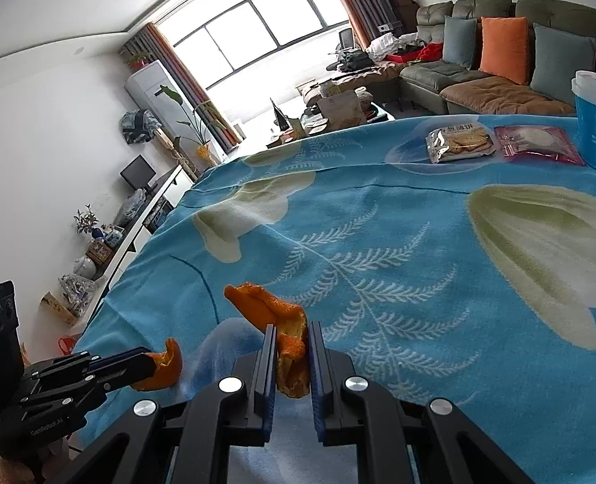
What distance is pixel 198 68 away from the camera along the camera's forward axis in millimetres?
3877

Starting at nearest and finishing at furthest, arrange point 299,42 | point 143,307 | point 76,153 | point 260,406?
point 260,406
point 143,307
point 76,153
point 299,42

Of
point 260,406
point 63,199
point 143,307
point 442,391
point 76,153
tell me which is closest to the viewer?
point 260,406

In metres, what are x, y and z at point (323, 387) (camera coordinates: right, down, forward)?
(0.007, 0.042, 0.072)

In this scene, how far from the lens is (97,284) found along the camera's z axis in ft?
4.91

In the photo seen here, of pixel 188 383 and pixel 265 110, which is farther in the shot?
pixel 265 110

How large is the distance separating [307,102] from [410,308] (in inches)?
87.72

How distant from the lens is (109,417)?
0.16 m

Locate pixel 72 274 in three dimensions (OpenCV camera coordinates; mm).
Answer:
(-1539, 189, 1424)

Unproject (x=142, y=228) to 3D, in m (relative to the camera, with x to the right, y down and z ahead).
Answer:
(-1.238, -0.132, 1.970)

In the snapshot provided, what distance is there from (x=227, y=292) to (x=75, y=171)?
2.57m

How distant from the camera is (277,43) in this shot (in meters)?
3.76

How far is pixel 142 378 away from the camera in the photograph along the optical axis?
0.469 ft

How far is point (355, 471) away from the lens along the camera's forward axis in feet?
0.28

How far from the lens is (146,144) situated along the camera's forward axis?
9.136 ft

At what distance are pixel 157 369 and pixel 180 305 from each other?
7.8cm

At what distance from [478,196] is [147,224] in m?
2.30

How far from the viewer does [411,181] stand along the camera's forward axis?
20.2 centimetres

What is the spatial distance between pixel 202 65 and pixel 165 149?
6.952ft

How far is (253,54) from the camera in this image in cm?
387.7

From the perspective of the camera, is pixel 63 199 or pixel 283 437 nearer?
pixel 283 437

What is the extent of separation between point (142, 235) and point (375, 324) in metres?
2.20

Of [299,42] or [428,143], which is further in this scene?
[299,42]
